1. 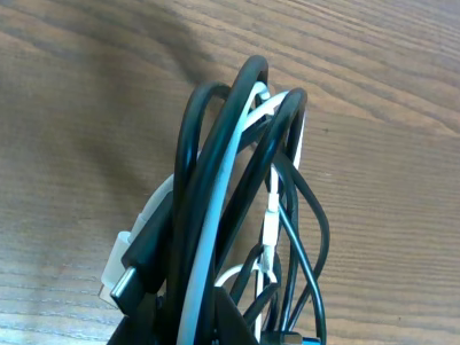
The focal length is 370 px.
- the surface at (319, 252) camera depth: 29 centimeters
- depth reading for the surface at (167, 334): 8 centimeters
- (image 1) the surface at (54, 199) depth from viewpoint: 22 centimeters
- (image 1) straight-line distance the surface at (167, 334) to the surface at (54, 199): 17 centimeters
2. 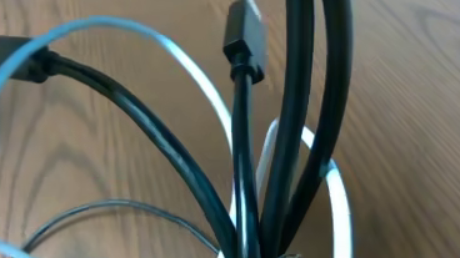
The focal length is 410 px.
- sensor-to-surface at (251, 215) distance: 10 centimeters
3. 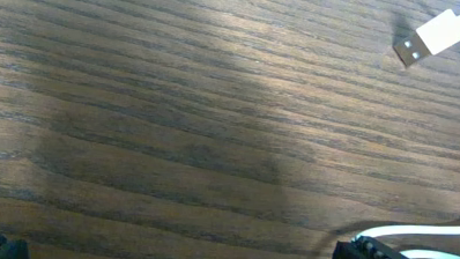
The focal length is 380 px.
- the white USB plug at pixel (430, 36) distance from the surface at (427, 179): 6 centimeters
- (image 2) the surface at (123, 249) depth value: 30 centimeters
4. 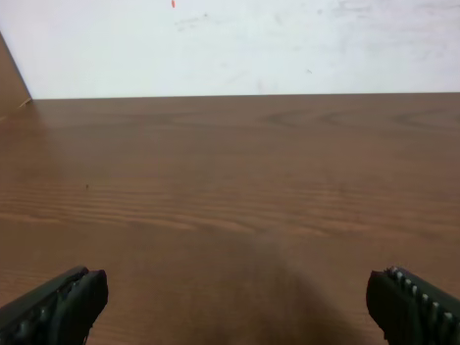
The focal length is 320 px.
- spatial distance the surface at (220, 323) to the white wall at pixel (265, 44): 46 centimeters
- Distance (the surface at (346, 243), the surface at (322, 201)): 6 centimeters
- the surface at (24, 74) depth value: 65 centimeters
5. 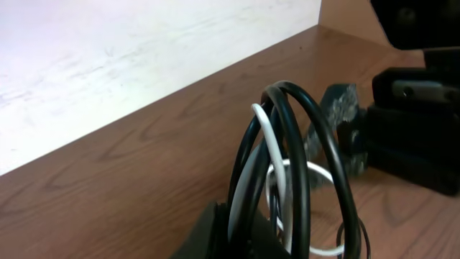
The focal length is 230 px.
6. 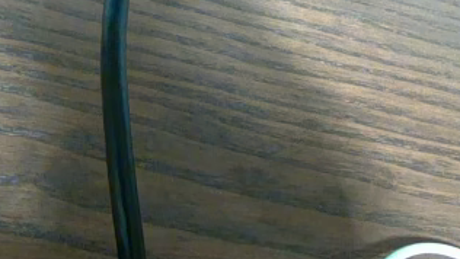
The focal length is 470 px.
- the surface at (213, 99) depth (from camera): 14 centimeters
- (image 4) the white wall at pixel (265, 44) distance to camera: 55 centimeters
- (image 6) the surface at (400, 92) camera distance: 16 centimeters
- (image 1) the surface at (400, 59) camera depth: 36 centimeters
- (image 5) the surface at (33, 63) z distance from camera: 43 centimeters
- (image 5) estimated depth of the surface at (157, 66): 58 centimeters
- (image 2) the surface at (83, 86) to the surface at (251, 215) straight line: 39 centimeters
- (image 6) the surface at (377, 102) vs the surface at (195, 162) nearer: the surface at (195, 162)
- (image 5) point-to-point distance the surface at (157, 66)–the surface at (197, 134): 21 centimeters
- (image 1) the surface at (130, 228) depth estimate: 23 centimeters
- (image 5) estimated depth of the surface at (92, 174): 47 centimeters
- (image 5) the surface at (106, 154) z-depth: 51 centimeters
